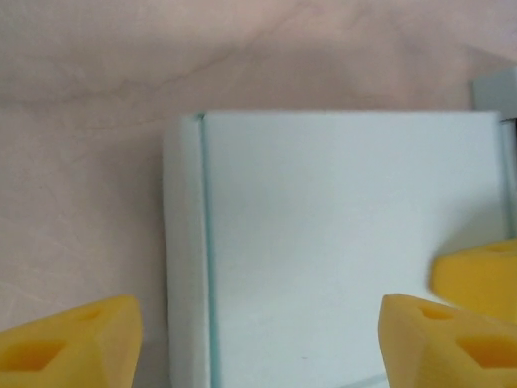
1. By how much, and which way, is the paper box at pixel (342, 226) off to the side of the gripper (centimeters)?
Right by 3.2 centimeters.
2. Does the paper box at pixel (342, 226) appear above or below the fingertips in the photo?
Above.
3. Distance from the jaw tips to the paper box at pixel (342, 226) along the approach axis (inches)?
2.1 inches.
